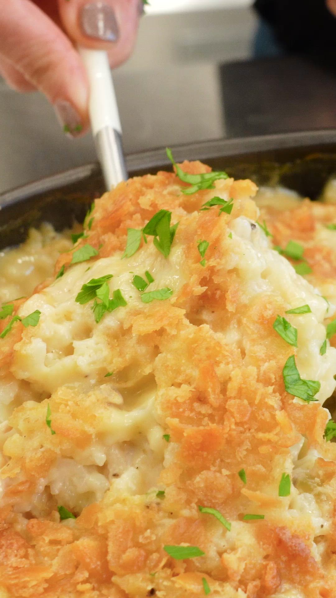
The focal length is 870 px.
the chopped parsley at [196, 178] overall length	25 mm.
